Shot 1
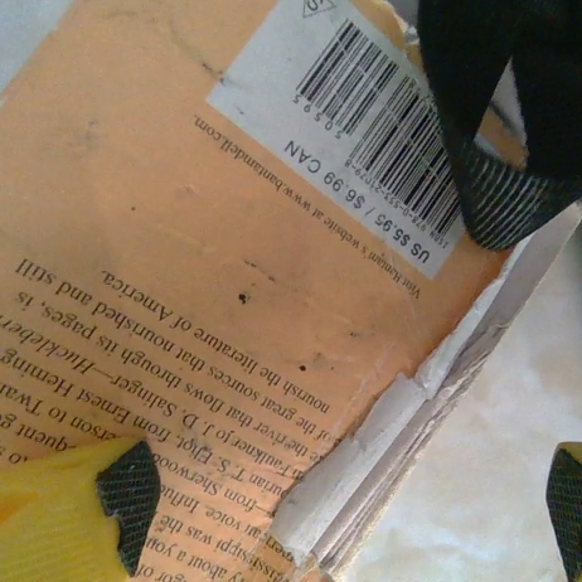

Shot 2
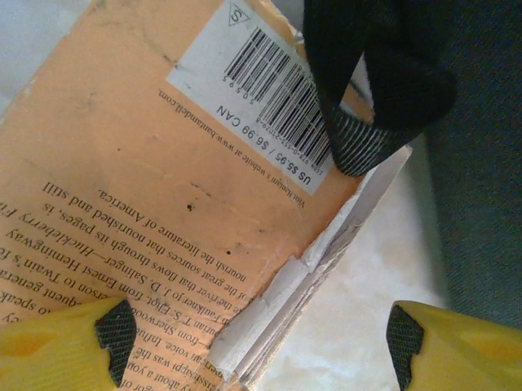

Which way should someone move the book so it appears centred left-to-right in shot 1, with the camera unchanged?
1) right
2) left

1

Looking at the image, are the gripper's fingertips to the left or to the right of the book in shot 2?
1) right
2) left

1

